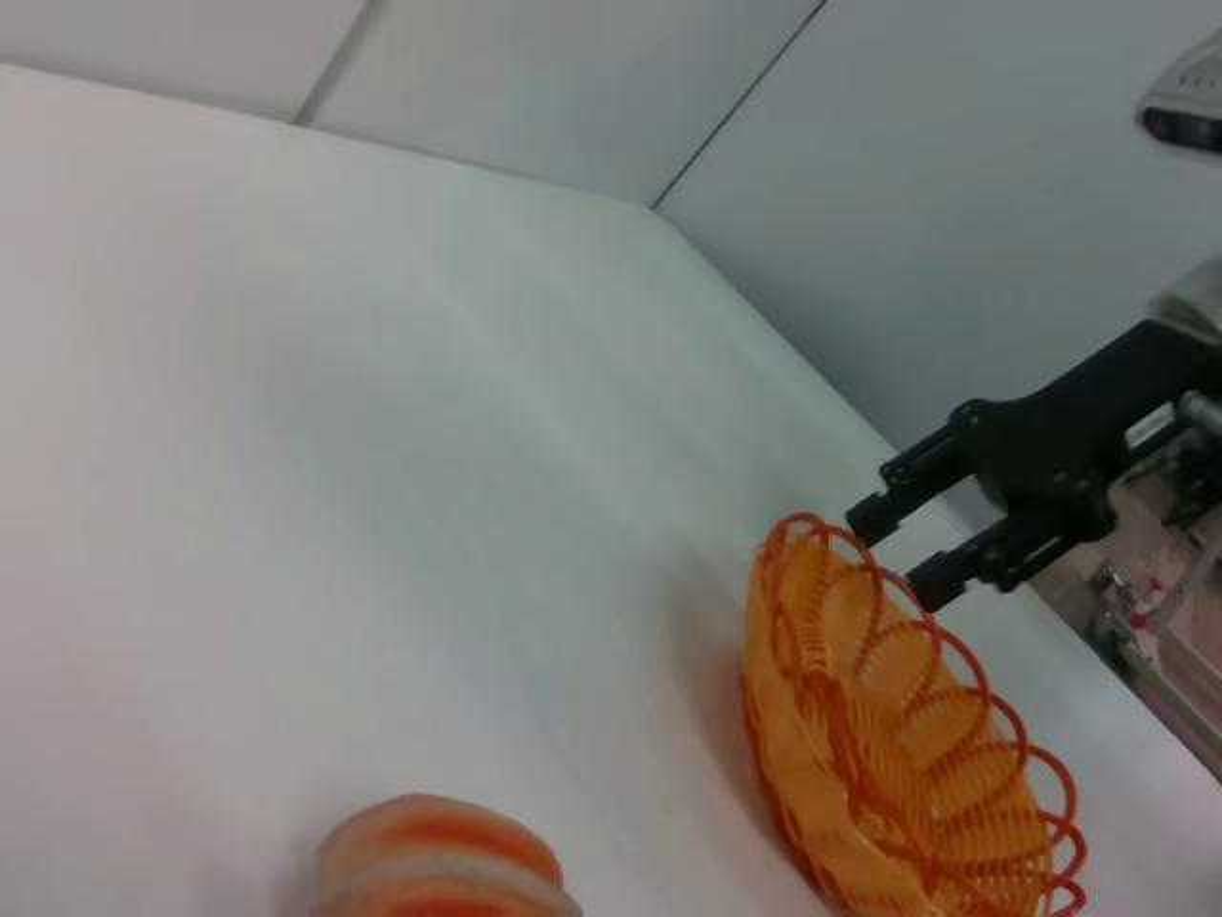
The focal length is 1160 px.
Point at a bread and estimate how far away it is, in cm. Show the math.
Location: (440, 864)
Opposite edges: (317, 855), (554, 855)
Size in the image = 554 − 317 = 237 px
Real size ≈ 4.9 cm
Distance = focal length × real size / size in the image = 1160 × 4.9 / 237 = 24.0 cm
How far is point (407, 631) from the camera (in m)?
0.34
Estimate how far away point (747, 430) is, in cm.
66.6
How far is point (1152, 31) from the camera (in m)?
0.76
